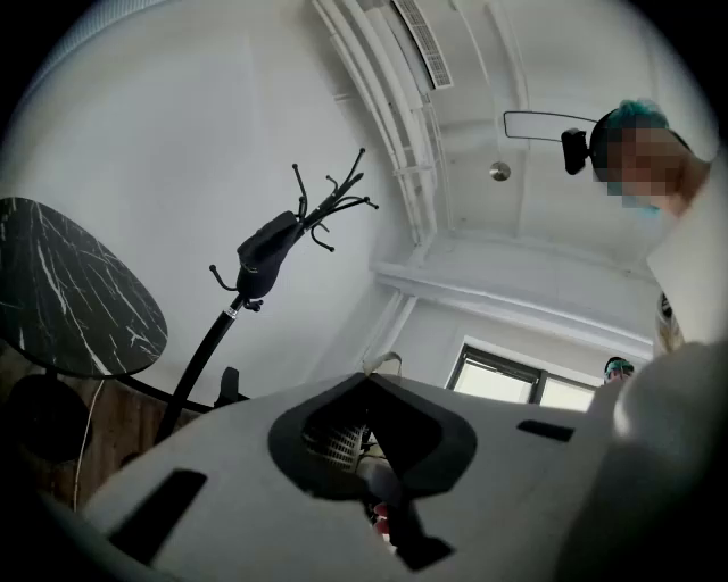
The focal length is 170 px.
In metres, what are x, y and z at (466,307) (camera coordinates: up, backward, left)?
(-0.161, -1.424, -0.931)

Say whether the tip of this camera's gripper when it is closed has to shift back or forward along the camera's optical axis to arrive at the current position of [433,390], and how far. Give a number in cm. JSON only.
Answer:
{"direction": "back", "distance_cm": 3.3}

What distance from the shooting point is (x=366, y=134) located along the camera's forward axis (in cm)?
136.3

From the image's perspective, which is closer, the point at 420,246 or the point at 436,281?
the point at 436,281

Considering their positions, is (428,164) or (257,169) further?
(428,164)

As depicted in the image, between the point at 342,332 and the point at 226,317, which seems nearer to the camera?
the point at 226,317

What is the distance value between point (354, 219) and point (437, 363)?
61.13 inches

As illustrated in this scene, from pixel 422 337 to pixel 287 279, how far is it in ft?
4.377

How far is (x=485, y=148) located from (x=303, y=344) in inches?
104.23

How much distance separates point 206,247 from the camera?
746 mm

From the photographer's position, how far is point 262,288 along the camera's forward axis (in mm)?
454

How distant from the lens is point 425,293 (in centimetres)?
165.7

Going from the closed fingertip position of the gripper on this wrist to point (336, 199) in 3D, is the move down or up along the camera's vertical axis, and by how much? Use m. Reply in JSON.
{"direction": "up", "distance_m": 0.401}

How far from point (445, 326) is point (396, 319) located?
0.502 metres

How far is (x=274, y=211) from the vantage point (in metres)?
1.004

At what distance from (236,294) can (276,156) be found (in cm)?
94.5

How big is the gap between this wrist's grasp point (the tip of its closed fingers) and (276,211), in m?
1.223

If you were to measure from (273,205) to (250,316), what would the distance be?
762 millimetres

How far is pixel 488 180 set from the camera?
1.482m

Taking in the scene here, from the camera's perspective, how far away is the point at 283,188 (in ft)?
3.272

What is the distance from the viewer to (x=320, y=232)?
1.310m

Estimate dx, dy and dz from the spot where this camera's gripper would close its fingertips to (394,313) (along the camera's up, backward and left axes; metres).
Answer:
(-0.198, -1.702, -0.309)

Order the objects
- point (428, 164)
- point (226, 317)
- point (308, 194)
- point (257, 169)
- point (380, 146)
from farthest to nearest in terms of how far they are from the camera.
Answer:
point (380, 146), point (428, 164), point (308, 194), point (257, 169), point (226, 317)

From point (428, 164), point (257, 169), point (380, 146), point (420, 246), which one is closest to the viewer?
point (257, 169)

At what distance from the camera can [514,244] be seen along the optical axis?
1.709 metres

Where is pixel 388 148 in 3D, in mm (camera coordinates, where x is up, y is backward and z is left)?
(1326, -1331, -224)

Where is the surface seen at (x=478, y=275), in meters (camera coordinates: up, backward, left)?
(0.153, -1.656, -1.229)
